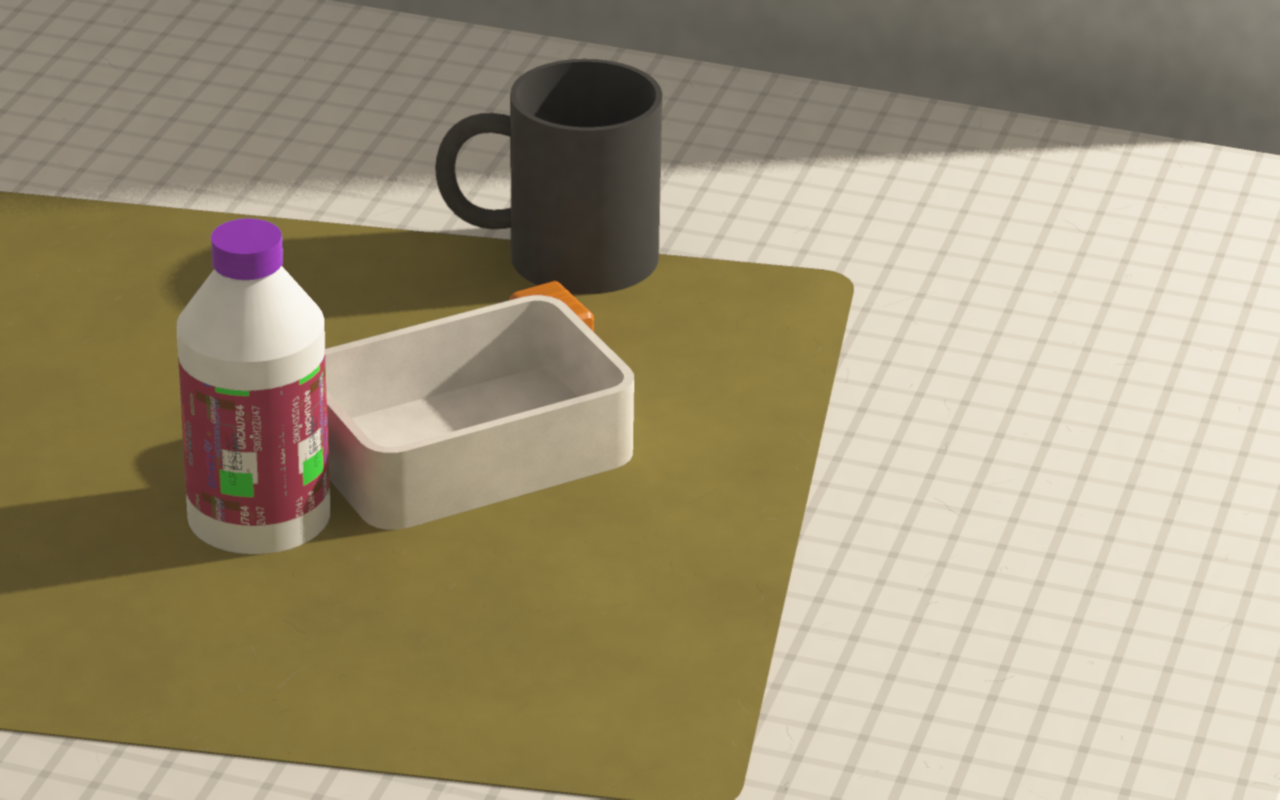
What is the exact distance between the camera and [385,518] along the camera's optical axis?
1.704 meters

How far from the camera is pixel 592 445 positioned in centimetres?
173.7

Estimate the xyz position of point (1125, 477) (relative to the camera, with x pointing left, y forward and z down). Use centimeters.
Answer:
(-22.1, 175.3, 3.5)

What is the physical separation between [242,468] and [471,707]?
15.7cm

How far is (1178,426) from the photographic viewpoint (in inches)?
70.47

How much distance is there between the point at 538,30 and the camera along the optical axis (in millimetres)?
2197

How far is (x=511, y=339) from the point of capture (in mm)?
1801

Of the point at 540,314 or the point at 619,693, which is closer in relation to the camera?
the point at 619,693

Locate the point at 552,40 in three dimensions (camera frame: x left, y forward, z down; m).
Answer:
(0.048, 2.109, -0.197)

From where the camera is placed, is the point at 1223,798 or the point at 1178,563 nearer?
the point at 1223,798

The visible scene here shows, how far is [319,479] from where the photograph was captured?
1690 mm

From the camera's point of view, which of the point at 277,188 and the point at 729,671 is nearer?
the point at 729,671

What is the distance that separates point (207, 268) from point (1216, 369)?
494 mm

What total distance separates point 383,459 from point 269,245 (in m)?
0.116

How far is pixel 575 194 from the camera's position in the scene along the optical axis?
6.068 ft

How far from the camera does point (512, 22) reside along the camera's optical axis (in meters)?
2.200

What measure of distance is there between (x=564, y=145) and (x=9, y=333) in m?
0.280
